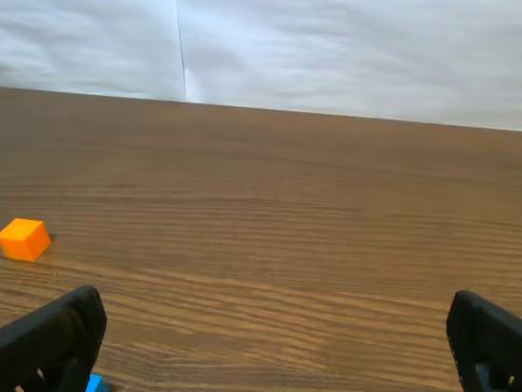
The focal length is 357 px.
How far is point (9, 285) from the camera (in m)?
0.292
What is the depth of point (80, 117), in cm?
56.8
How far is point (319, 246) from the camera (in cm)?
34.6
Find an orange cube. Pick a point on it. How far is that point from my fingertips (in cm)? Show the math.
Where the fingertips would meet: pixel (275, 309), depth ≈ 9.9 cm
Orange cube: pixel (23, 238), depth ≈ 30.6 cm
Ahead = object depth - fingertip depth = 30.6 - 9.9 = 20.7 cm
Right of the fingertips ≈ -21.8 cm
Down from the fingertips ≈ 0.3 cm
Total distance = √(ahead² + right² + down²) = √(20.7² + (-21.8)² + 0.3²) = 30.1 cm
